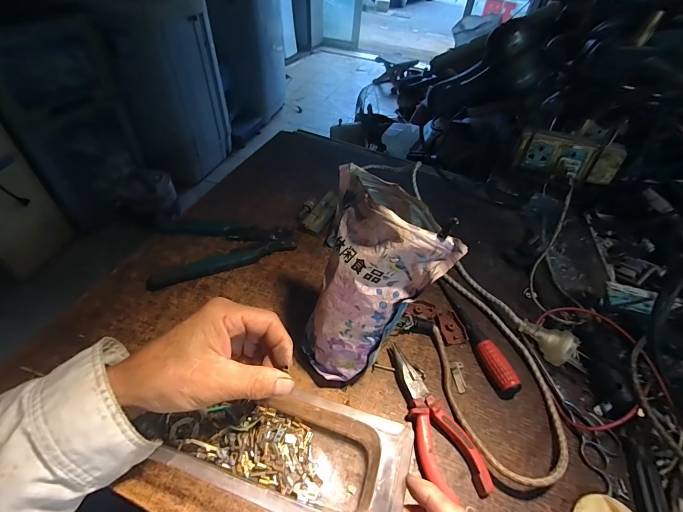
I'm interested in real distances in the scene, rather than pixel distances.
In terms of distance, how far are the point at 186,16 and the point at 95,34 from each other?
0.405 metres

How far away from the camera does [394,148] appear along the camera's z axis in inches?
79.67

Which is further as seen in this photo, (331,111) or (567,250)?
(331,111)

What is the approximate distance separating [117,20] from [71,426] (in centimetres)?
162.0

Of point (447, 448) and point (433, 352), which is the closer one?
point (447, 448)

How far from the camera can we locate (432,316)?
1.345 ft

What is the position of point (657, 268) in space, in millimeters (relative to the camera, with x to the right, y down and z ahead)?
(410, 17, 435)

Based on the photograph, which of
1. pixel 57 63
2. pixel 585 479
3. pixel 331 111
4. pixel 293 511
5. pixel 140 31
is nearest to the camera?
pixel 293 511

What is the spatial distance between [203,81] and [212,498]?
187.9cm

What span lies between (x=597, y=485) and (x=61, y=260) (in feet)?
5.463

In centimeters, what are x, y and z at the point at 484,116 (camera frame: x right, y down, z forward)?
(77.1, -75.5, 181.0)

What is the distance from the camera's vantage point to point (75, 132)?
132.0 cm

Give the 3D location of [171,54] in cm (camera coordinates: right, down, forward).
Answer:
(-75.4, -89.3, 148.5)

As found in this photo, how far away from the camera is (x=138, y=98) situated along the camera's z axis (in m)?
1.476

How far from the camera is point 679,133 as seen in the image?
0.525m

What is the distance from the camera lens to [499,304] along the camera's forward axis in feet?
1.383

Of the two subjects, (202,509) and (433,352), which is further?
(433,352)

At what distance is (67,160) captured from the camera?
4.354 ft

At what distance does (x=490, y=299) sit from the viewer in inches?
17.06

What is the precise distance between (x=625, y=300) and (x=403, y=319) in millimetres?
300

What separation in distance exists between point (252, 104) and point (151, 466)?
2.387 meters

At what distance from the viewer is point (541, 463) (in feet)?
1.046

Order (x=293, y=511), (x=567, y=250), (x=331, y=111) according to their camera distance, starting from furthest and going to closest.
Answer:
1. (x=331, y=111)
2. (x=567, y=250)
3. (x=293, y=511)
